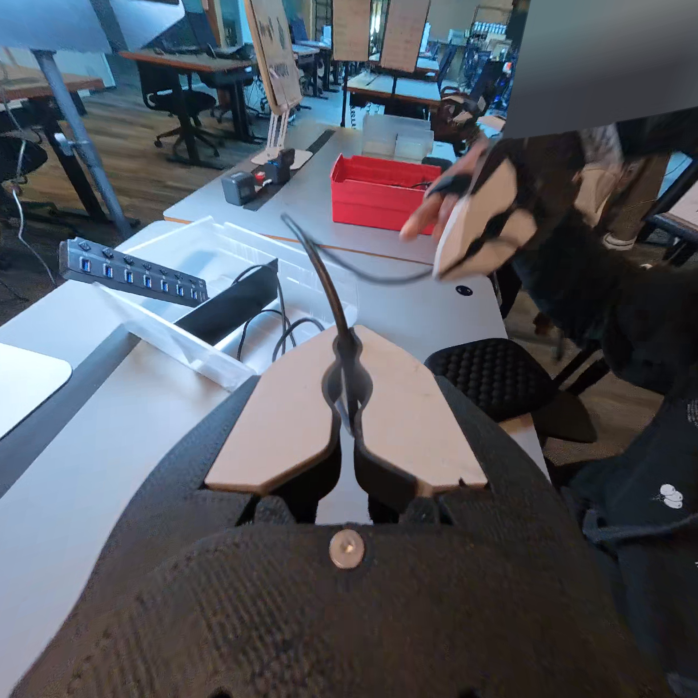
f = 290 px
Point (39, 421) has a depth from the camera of 333 millimetres.
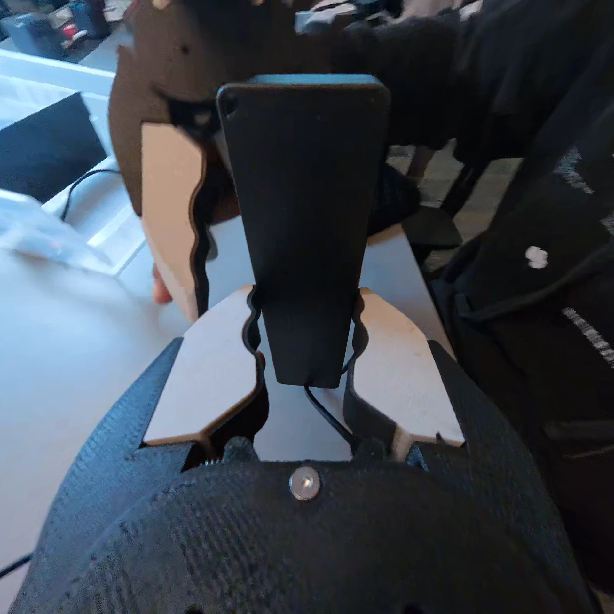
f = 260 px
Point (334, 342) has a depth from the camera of 139 millimetres.
